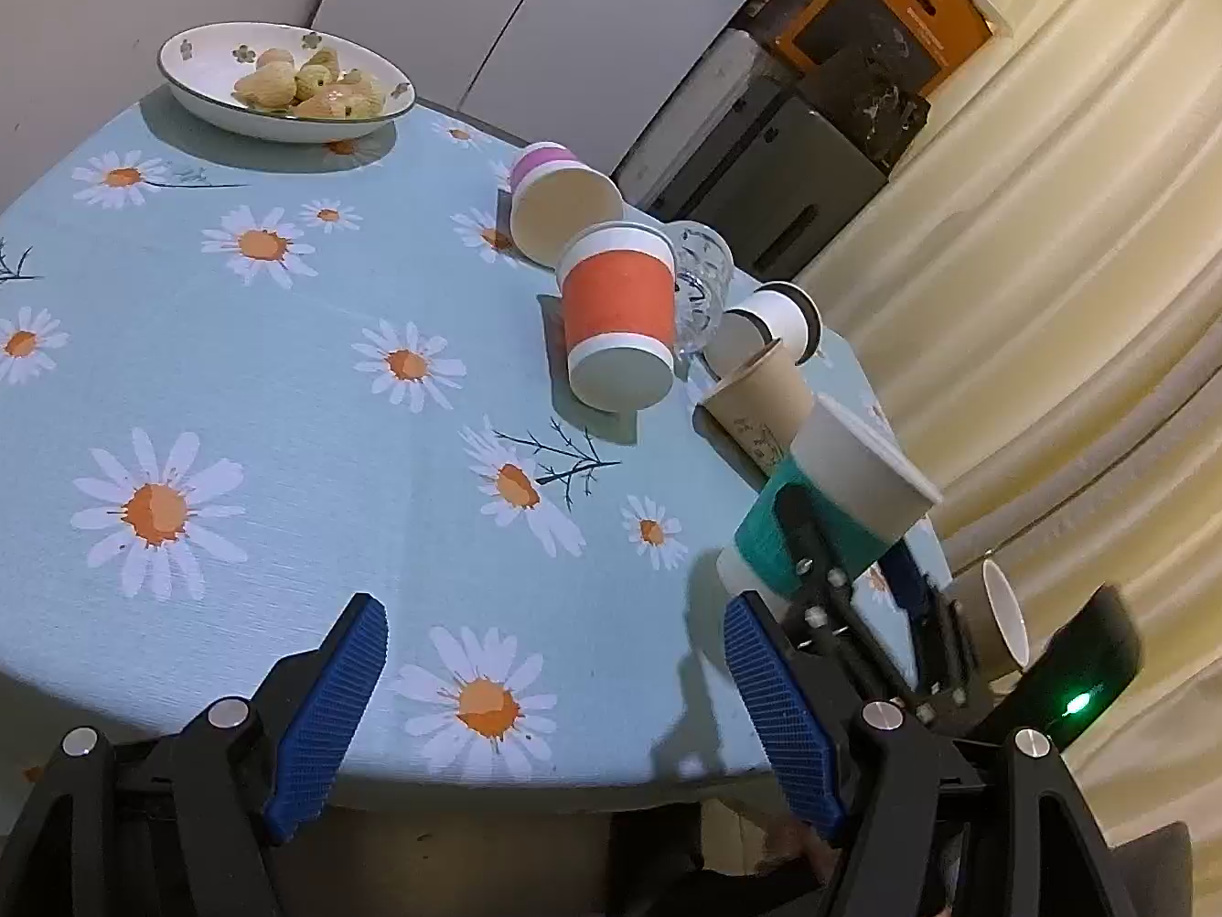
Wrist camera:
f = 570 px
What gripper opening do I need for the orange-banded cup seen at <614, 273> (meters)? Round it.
0.06 m
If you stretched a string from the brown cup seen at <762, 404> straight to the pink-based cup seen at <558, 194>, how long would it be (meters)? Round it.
0.18 m
